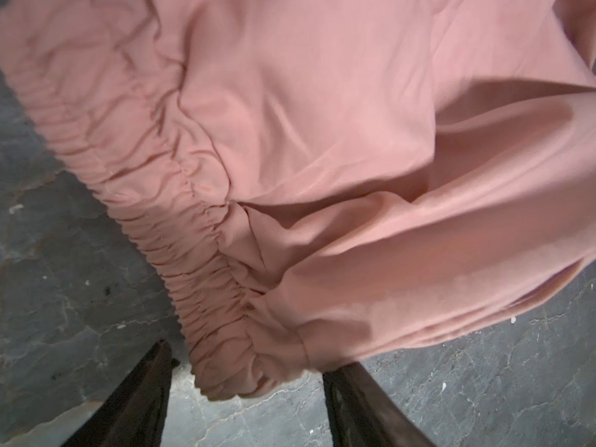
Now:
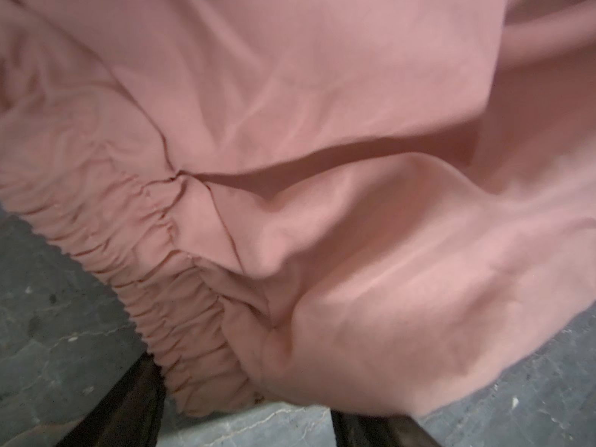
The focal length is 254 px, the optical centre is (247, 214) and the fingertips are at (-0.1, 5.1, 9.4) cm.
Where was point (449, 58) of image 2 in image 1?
[410, 149]
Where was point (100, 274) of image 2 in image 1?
[159, 266]
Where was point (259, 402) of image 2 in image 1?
[263, 382]
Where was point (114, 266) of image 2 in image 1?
[172, 260]
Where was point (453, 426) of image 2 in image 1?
[402, 404]
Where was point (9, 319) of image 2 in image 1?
[69, 307]
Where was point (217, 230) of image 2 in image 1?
[249, 239]
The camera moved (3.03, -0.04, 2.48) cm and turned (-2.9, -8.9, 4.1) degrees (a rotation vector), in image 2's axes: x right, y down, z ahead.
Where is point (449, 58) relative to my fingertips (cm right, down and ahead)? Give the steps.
In image 1: (410, 149)
Lens distortion: small, but non-square pixels can throw off triangulation
Depth by eye ~ 8.1 cm
Right of the camera ~ 6.4 cm
Down from the camera ~ -4.6 cm
From the fingertips = (right, down, depth) - fingertips = (6.4, -4.6, 8.1) - (-0.1, 5.1, 9.4) = (6.5, -9.7, -1.3) cm
Between the fingers? no
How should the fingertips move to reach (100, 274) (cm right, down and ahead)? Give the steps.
In image 1: (159, 266)
Lens distortion: small
With the camera's turn undone = (159, 266) rotated by (2.9, 8.9, -4.1) degrees = (205, 255)
Parallax in x = 205 - 100 = 105 px
Pixels from centre = 205 - 247 = -42 px
Depth = (focal length * move right - pixels from centre * move ahead) / parallax = (254 * 3.03 - (-42) * 2.48) / 105 = (769.62 - (-104.16)) / 105 = 873.78 / 105 = 8.3 cm
Right of the camera ~ -4.8 cm
Down from the camera ~ 1.8 cm
From the fingertips = (right, down, depth) - fingertips = (-4.8, 1.8, 8.3) - (-0.1, 5.1, 9.4) = (-4.7, -3.3, -1.1) cm
Between the fingers? no
